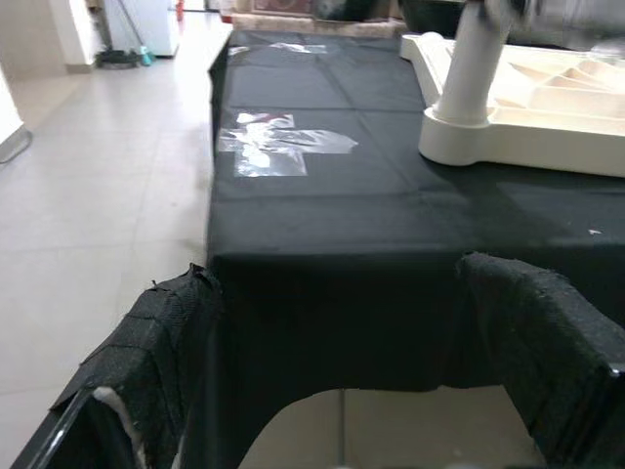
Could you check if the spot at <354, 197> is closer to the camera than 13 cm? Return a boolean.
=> False
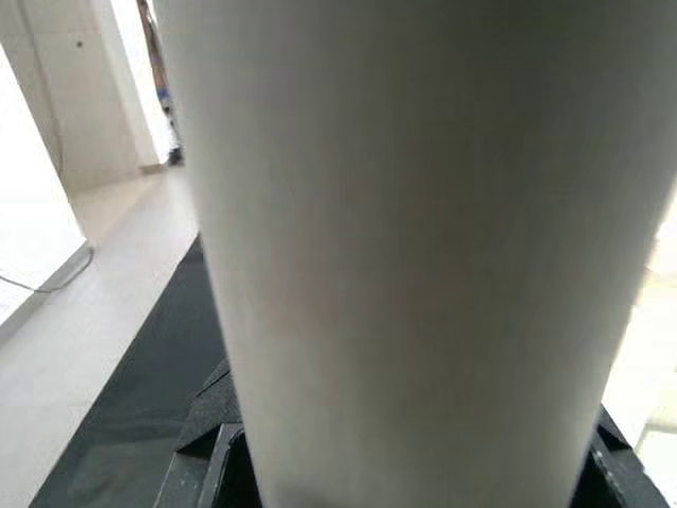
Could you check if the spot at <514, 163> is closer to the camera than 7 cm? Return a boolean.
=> True
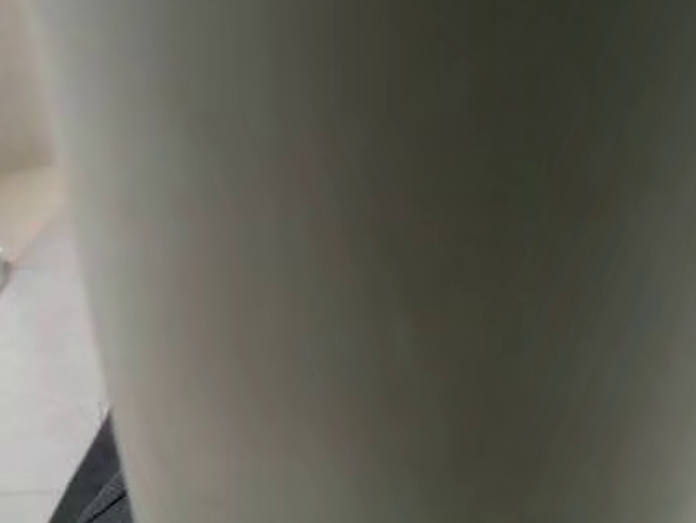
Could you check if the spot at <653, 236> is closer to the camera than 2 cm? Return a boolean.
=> False
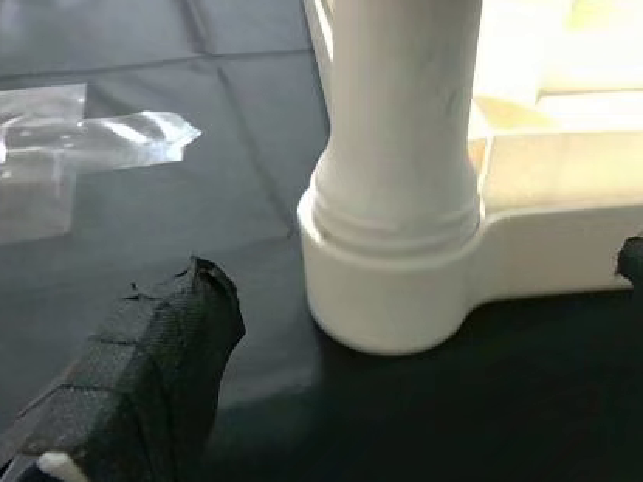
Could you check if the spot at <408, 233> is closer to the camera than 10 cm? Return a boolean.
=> False
